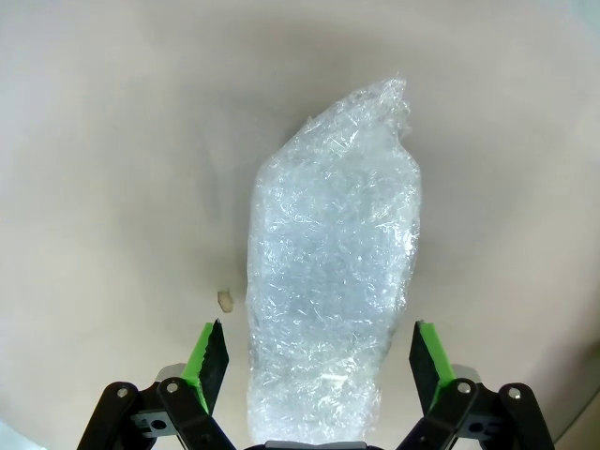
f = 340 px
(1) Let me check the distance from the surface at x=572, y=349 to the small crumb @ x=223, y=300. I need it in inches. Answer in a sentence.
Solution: In the real scene, the surface at x=572, y=349 and the small crumb @ x=223, y=300 are separated by 11.2 in, point to point.
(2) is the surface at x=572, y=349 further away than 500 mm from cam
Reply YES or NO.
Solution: NO.
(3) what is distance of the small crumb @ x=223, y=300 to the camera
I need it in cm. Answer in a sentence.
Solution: Along the camera's viewing axis, the small crumb @ x=223, y=300 is 19.9 cm out.
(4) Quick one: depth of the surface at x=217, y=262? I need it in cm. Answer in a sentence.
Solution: The camera sees the surface at x=217, y=262 at a depth of 19.0 cm.
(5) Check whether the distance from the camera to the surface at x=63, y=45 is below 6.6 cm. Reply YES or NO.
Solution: NO.
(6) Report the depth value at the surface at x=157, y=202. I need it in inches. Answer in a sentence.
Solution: Relative to the camera, the surface at x=157, y=202 sits at a depth of 7.0 in.
